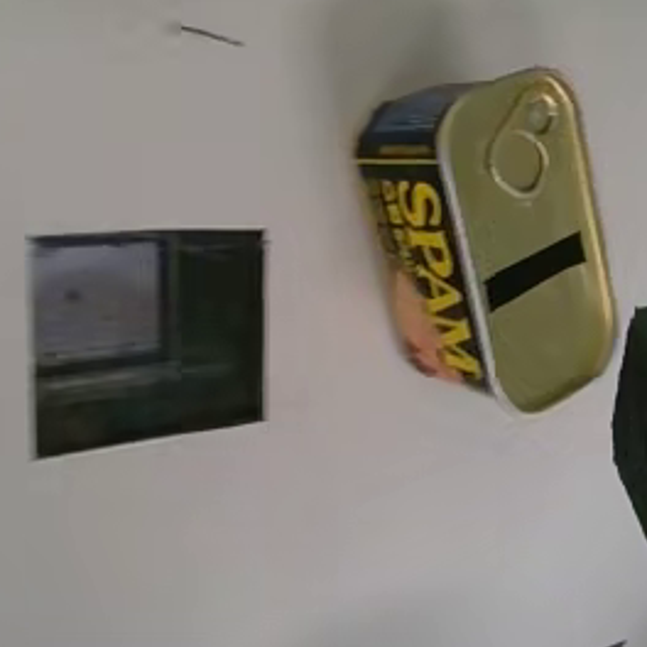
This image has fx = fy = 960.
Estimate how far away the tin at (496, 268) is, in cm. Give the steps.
Physical size ≈ 9.7 cm
Opposite edges: (456, 85), (528, 410)
Size in pixels = √((528 - 456)² + (410 - 85)²) = 333 px
Distance from the camera = focal length · physical size / size in pixels = 960 · 9.7 / 333 = 28.0 cm
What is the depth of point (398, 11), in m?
0.304
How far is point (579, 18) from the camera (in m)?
0.342
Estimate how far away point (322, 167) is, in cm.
29.6
